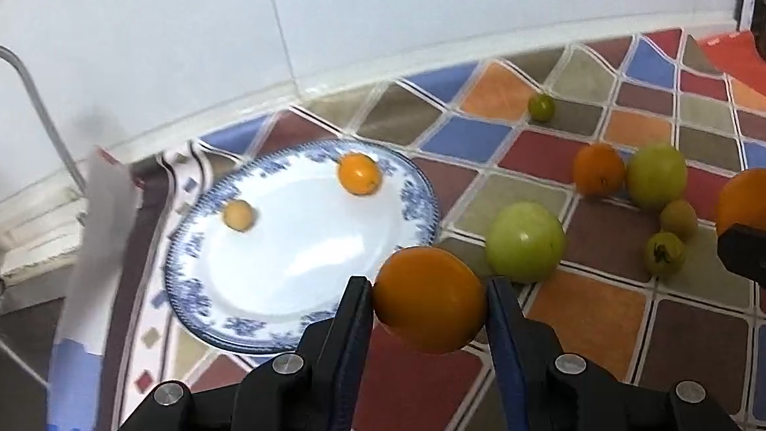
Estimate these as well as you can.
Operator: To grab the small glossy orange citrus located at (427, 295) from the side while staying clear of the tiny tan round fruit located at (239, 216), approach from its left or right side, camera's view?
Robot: Right
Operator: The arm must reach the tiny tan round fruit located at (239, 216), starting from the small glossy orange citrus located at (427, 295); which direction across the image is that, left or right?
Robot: Left
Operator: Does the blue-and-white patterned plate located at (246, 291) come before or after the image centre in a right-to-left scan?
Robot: After
